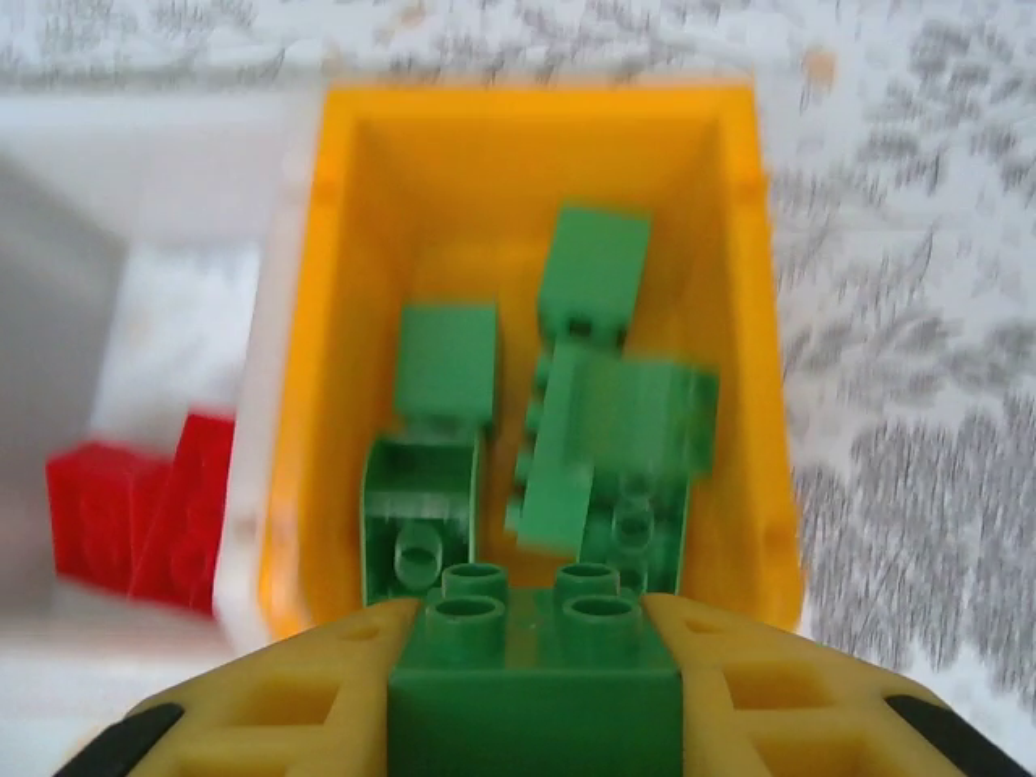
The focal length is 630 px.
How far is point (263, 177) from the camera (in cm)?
20.5
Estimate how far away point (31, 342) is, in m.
0.211
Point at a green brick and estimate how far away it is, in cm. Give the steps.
Location: (562, 670)
Edge pixels: (394, 670), (679, 670)
Size in the image = 679 - 394 = 285 px
Actual size ≈ 3.1 cm
Depth = focal length * actual size / size in the image = 630 * 3.1 / 285 = 6.9 cm
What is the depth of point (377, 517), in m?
0.173
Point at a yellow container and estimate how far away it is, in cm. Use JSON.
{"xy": [441, 185], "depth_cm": 19.9}
